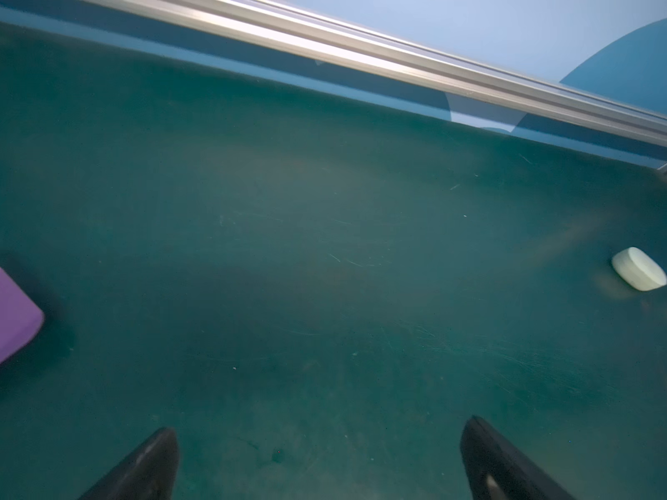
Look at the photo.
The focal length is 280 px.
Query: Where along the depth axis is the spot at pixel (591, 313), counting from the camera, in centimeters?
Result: 37 cm
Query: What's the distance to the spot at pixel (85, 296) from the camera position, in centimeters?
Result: 20 cm
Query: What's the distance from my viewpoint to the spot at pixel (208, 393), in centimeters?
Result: 19 cm
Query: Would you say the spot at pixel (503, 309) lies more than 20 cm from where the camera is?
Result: yes
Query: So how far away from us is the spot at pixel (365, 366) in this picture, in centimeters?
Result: 24 cm
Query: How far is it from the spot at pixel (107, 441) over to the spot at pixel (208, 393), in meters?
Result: 0.07 m
